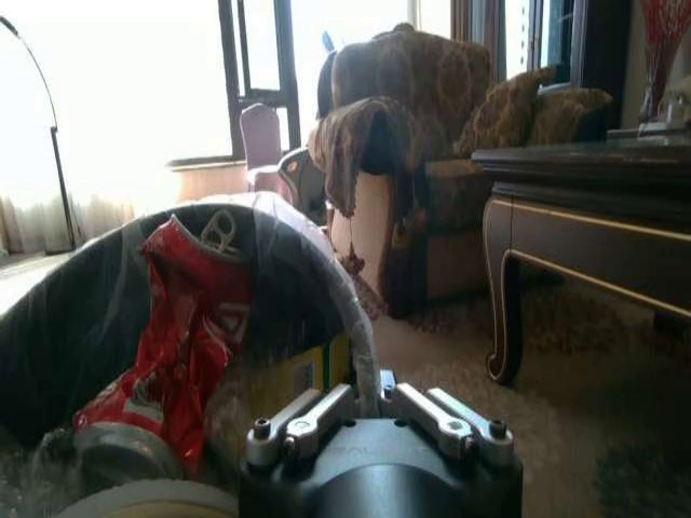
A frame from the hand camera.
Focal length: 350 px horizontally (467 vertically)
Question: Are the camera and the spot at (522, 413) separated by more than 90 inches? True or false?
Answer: false

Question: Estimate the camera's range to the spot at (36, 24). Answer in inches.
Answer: 114.3 inches

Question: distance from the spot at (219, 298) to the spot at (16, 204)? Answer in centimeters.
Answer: 395.0 centimeters

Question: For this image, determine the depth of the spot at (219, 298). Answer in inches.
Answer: 9.5 inches

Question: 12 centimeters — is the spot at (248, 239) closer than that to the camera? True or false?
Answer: false

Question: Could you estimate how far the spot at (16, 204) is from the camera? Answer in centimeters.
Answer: 301.7 centimeters

